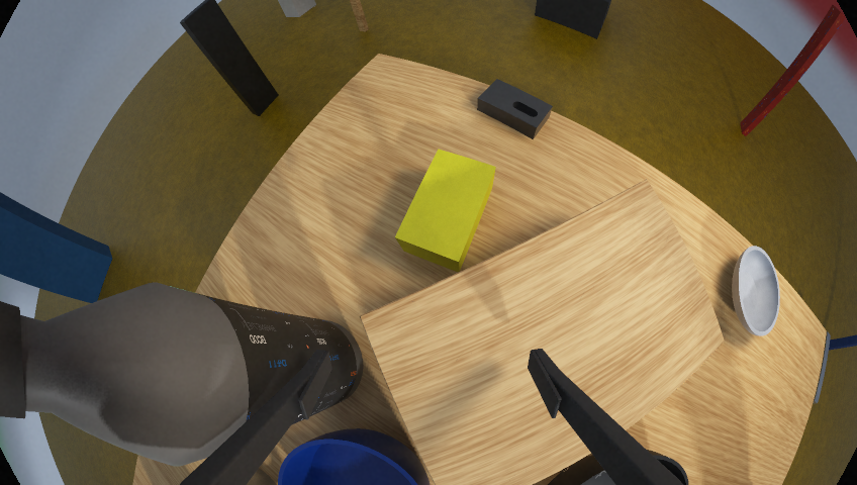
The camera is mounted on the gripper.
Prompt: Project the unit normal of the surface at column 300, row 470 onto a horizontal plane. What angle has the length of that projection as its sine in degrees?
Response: 82°

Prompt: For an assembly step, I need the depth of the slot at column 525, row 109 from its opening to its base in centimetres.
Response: 0.9 centimeters

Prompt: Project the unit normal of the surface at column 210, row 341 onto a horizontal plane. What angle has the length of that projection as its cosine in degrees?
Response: 0°

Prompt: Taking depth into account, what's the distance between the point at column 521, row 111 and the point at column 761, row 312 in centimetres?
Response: 33.8 centimeters

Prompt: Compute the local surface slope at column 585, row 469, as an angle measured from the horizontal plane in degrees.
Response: 85°

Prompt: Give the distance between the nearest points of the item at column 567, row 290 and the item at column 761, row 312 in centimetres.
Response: 8.4 centimeters

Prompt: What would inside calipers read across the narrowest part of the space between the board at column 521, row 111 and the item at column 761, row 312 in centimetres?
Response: 23.9 centimeters

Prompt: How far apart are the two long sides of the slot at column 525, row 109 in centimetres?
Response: 1.1 centimeters

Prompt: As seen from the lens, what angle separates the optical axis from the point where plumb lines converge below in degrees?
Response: 19°

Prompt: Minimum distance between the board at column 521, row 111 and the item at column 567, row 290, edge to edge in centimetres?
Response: 9.6 centimeters

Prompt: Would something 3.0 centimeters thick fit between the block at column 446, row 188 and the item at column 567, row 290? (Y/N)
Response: N

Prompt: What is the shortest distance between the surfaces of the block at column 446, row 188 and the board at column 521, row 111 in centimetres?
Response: 6.8 centimeters

